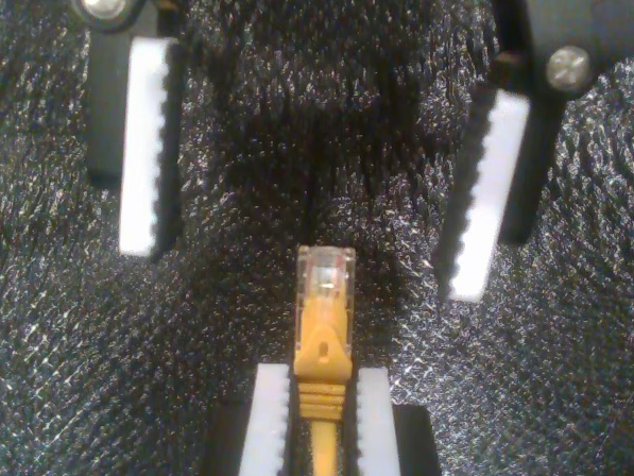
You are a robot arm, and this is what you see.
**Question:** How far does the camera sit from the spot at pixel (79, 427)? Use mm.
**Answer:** roughly 383 mm

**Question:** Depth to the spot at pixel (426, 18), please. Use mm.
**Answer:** roughly 390 mm

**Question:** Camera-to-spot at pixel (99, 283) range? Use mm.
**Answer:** roughly 388 mm

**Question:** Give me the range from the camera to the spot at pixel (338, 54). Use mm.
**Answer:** roughly 390 mm

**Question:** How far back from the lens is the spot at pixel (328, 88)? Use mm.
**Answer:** roughly 390 mm

